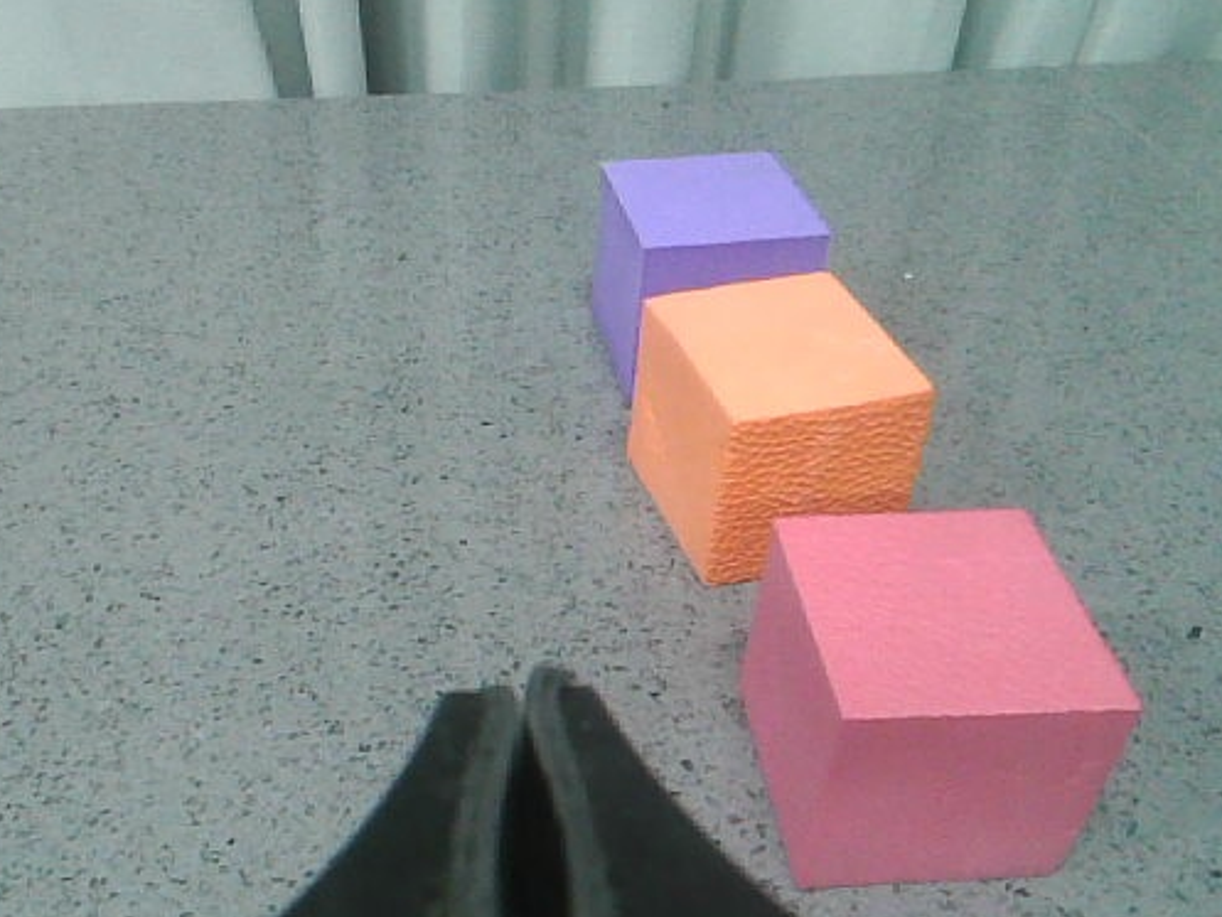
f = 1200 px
The distance between the lens and the dusty pink-red foam cube at <942, 704> is 23.4cm.
The width of the dusty pink-red foam cube at <942, 704> is 8.5cm.
